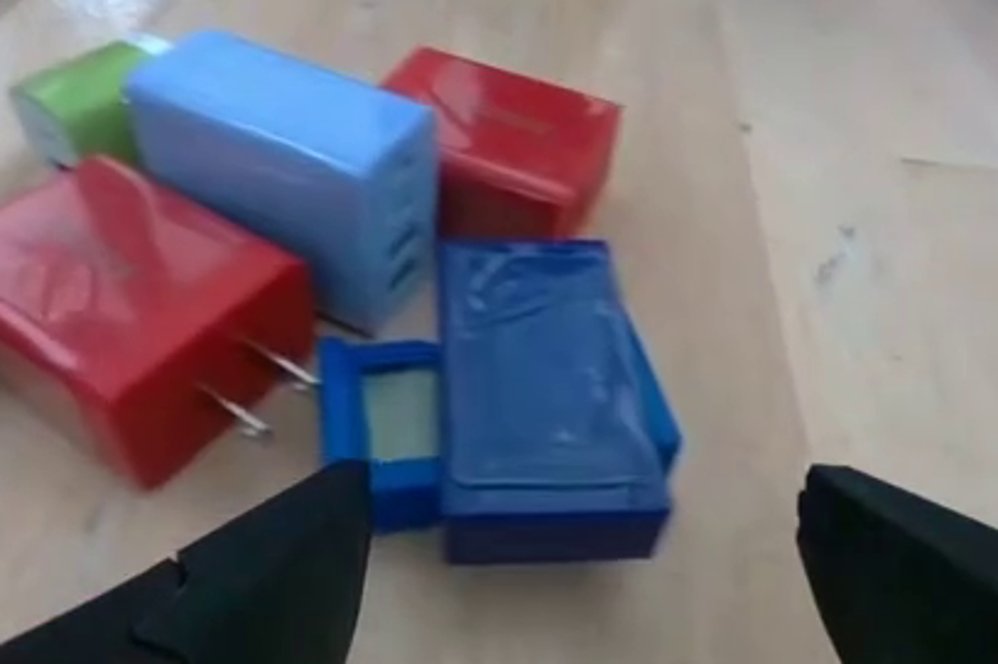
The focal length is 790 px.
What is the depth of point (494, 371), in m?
0.132
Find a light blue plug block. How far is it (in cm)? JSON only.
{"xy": [273, 138], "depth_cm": 14.5}
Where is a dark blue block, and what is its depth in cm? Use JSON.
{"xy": [552, 483], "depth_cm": 11.8}
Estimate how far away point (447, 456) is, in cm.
12.1
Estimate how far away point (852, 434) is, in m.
0.166
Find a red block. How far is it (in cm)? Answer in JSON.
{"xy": [99, 290], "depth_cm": 14.0}
